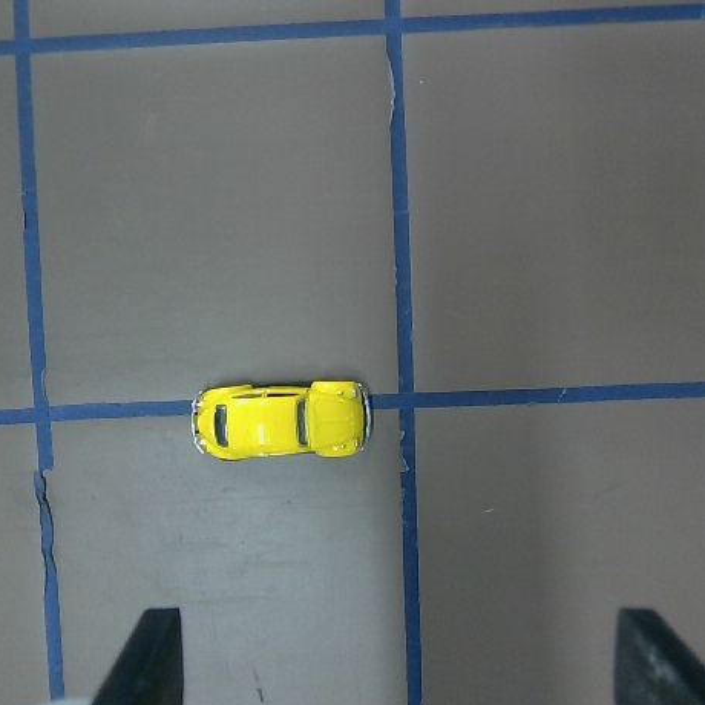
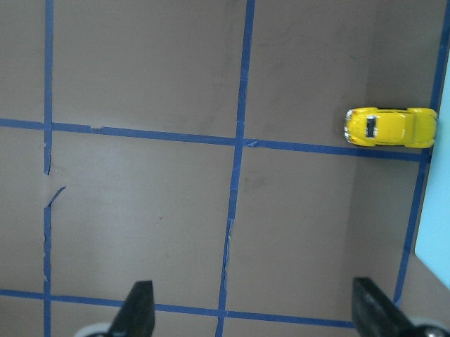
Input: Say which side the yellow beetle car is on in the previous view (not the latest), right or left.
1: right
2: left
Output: 2
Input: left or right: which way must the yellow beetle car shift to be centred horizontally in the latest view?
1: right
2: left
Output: 2
